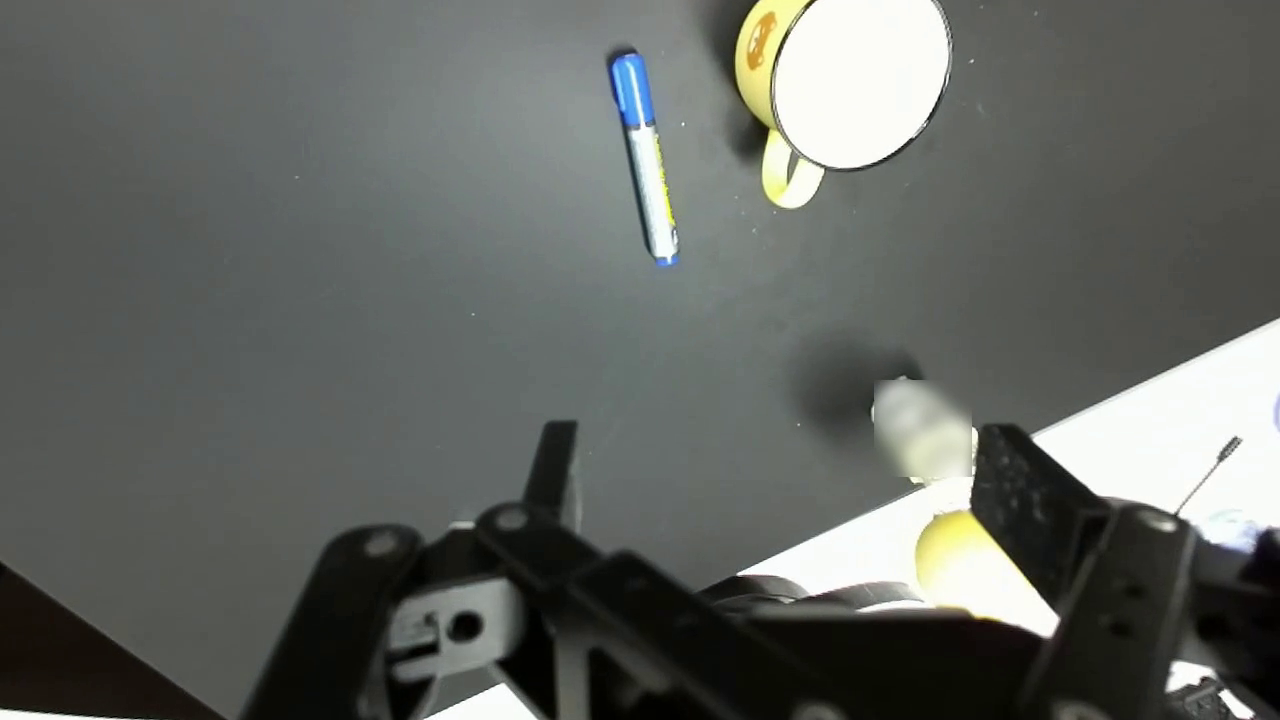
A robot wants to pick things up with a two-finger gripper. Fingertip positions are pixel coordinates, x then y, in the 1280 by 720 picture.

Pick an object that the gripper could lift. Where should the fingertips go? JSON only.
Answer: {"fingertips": [[888, 469], [962, 406]]}

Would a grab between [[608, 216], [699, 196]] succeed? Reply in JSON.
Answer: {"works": true}

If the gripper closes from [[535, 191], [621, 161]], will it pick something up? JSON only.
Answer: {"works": false, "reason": "misses"}

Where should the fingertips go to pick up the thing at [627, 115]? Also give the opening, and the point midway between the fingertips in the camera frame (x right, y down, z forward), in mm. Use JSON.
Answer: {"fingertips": [[617, 172], [676, 156]], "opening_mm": 38, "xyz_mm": [2, -124, 455]}

